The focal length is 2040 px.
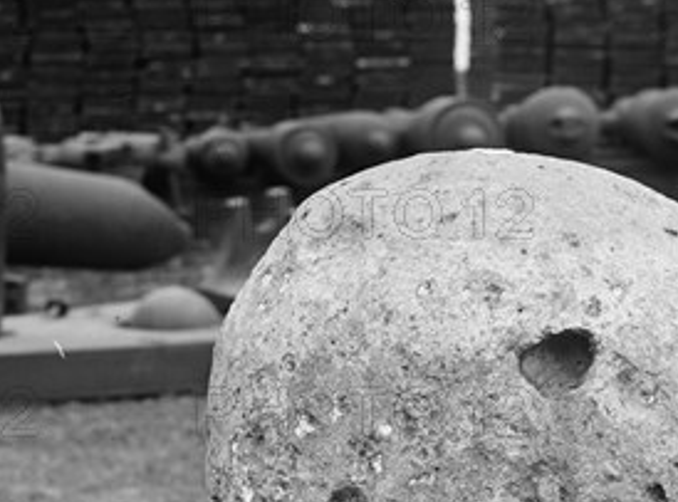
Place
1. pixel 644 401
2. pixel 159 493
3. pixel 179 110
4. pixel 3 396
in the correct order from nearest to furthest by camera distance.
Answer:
1. pixel 644 401
2. pixel 159 493
3. pixel 3 396
4. pixel 179 110

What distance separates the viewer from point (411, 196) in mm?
2875

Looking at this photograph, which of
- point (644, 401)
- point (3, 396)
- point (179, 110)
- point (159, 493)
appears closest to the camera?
point (644, 401)

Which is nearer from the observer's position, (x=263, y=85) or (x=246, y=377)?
(x=246, y=377)

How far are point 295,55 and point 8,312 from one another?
351 centimetres

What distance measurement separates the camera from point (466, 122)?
38.2ft

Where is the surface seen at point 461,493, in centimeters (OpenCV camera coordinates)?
(16, 32, 265)

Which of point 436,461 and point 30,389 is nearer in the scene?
point 436,461

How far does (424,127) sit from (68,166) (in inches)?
80.0

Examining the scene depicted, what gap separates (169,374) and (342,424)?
6.33 meters

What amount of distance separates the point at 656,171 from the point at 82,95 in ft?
12.1

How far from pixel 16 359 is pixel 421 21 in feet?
18.0

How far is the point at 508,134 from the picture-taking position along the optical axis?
11896 millimetres

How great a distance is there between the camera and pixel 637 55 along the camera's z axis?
13027mm

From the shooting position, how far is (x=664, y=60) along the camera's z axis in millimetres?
13040

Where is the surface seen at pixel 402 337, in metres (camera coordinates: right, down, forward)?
(0.08, 0.11, 2.68)

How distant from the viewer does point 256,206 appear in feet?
41.2

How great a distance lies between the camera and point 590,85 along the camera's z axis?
13.0 m

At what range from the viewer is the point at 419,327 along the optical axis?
268cm

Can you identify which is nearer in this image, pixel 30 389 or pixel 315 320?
pixel 315 320

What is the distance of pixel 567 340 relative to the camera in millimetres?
2679

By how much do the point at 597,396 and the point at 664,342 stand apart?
0.12 m

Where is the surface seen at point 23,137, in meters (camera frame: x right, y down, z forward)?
(-1.94, -0.70, 12.69)
